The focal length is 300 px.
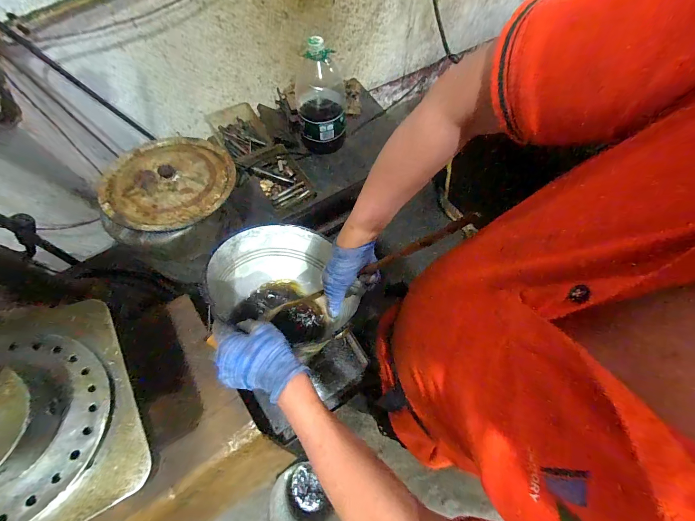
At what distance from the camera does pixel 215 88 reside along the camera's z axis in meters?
1.180

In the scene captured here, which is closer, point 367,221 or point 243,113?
point 367,221

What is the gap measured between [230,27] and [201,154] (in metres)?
0.730

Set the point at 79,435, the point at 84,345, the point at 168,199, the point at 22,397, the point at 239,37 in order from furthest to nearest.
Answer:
the point at 239,37
the point at 168,199
the point at 84,345
the point at 79,435
the point at 22,397

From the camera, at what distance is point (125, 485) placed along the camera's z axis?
0.353 metres

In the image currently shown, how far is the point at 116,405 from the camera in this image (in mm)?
381

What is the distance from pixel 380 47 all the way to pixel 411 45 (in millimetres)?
192

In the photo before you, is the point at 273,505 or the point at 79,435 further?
the point at 273,505

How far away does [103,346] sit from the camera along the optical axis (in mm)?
410

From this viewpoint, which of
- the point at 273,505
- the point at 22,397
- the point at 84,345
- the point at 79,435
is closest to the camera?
the point at 22,397

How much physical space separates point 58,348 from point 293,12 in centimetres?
130.7

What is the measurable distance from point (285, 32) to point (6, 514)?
4.794 feet

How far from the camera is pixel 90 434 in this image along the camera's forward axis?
358mm

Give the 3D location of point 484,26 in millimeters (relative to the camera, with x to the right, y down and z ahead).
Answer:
(720, -1234, 1556)

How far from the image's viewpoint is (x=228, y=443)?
1.769 ft

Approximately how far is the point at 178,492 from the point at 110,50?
3.925 feet

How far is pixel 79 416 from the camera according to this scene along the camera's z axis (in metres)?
0.361

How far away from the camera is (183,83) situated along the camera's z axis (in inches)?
43.46

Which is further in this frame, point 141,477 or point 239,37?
point 239,37

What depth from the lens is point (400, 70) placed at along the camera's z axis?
5.394 feet

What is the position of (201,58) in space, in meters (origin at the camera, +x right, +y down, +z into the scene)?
(-0.528, -0.732, 1.071)

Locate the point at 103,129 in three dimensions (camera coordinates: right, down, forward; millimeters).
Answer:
(-853, -460, 1034)

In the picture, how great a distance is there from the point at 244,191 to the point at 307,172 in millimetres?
242
